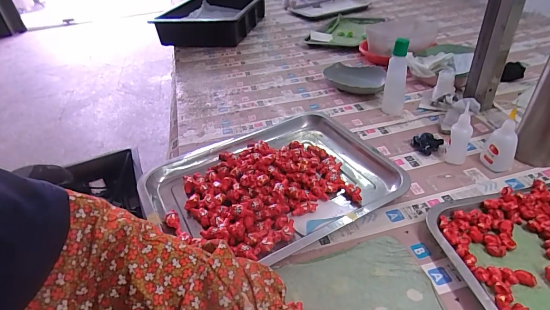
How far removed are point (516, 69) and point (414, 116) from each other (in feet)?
0.857

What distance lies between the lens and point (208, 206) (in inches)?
18.48

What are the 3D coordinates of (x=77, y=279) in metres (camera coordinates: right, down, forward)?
(-0.153, 0.097, 0.258)

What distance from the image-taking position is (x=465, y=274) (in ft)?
1.173

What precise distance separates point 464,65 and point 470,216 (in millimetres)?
430

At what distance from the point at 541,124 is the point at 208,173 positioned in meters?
0.491

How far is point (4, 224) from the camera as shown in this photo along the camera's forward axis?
8.73 inches

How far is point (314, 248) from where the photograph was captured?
41.9 cm

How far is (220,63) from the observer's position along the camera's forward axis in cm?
97.0

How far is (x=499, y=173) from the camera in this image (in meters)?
0.494

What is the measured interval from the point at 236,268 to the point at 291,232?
6.24 inches

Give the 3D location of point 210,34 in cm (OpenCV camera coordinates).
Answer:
(-20.8, -39.1, 107.8)

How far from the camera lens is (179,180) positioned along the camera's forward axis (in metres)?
0.531

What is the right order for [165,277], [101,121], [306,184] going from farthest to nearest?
[101,121] → [306,184] → [165,277]

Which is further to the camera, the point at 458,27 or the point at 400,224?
the point at 458,27

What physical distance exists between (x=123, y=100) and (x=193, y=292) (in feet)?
8.702

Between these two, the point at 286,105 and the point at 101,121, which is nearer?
the point at 286,105

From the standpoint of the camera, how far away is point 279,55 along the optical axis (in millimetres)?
987

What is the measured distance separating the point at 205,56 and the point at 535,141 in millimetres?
860

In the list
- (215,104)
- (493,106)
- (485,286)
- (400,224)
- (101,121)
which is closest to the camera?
(485,286)

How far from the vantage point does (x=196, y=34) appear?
108.9 cm

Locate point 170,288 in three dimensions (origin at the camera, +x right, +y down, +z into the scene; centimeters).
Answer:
(-8.4, 10.8, 26.8)
